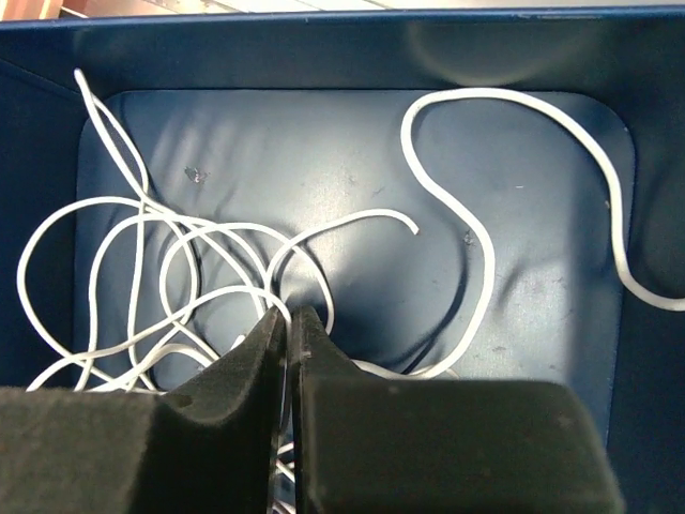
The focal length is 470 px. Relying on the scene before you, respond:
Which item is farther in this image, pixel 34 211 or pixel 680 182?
pixel 34 211

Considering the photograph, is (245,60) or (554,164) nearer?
(245,60)

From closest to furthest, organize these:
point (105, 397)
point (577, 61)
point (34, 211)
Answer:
point (105, 397) → point (577, 61) → point (34, 211)

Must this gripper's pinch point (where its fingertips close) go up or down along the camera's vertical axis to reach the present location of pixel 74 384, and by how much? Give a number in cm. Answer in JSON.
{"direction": "down", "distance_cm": 2.7}

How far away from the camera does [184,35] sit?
10.7cm

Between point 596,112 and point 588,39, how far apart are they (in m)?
0.04

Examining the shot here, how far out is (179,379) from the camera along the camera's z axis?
15.9cm

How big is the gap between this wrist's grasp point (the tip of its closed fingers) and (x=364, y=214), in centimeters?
4.1

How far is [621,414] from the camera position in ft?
0.45

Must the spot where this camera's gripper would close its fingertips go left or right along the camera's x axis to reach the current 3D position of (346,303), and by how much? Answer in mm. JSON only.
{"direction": "right", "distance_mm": 19}

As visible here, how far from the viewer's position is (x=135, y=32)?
0.346ft

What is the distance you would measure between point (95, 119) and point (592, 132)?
14.7 centimetres

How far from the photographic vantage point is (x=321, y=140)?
151 millimetres

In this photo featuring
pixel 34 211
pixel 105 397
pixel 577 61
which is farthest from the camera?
pixel 34 211

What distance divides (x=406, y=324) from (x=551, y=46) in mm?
86

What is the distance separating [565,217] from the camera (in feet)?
0.47

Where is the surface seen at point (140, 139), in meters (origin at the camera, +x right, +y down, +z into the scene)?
(-0.071, -0.041, 0.158)

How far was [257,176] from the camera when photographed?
154 millimetres

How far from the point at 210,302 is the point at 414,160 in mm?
82

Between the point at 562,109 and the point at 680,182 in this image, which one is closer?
the point at 680,182

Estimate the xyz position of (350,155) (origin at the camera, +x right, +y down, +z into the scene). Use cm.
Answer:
(0.2, -3.2, 15.0)

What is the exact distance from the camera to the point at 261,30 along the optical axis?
0.337ft

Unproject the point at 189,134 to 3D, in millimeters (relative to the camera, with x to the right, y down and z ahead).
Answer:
(-52, -42, 155)

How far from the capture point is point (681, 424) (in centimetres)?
11.2

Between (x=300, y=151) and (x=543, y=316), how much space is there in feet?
0.30

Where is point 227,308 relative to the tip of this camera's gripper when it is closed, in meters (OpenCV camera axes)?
(-0.022, -0.001, 0.009)

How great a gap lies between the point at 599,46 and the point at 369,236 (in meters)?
0.08
